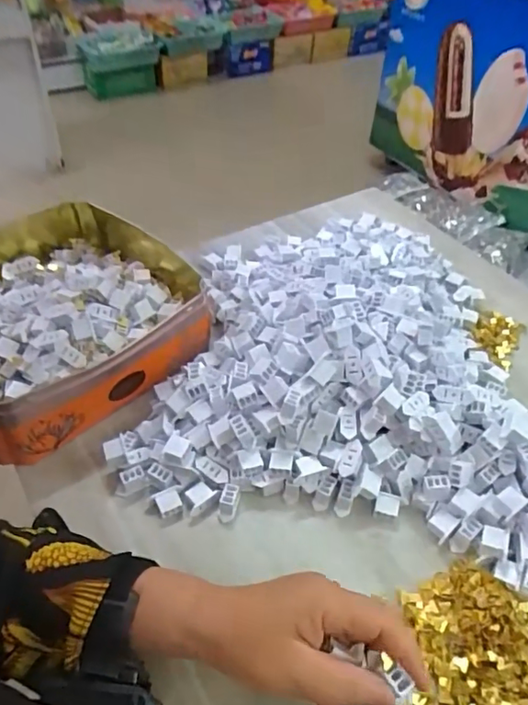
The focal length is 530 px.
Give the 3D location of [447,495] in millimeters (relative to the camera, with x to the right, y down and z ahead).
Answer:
(148, 117, 429)

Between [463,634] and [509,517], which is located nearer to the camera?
[463,634]

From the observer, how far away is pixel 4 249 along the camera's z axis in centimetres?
64.2

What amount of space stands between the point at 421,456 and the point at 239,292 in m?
0.267

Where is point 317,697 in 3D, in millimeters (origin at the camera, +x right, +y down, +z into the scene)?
(29, 189, 280)

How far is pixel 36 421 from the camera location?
0.426 m

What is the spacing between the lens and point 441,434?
0.424 m

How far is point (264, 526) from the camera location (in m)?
0.424

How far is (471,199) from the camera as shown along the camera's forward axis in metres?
2.055

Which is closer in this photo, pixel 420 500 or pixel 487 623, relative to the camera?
pixel 487 623

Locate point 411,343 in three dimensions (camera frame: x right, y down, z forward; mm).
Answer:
(130, -7, 477)

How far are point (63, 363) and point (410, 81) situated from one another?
1.976 m

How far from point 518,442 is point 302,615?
9.31 inches

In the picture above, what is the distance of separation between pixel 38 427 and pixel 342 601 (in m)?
0.281

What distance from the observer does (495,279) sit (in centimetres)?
66.9

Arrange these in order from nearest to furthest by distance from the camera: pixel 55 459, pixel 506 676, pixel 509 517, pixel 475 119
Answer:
pixel 506 676
pixel 509 517
pixel 55 459
pixel 475 119

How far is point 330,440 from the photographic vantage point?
44.4 cm

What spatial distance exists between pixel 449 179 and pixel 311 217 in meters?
1.512

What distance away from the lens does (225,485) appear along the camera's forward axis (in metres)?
0.429

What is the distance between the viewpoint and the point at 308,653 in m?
0.285

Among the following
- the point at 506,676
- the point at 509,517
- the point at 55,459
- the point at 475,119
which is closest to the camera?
the point at 506,676

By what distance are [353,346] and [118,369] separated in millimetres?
204

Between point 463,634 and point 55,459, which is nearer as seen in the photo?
point 463,634
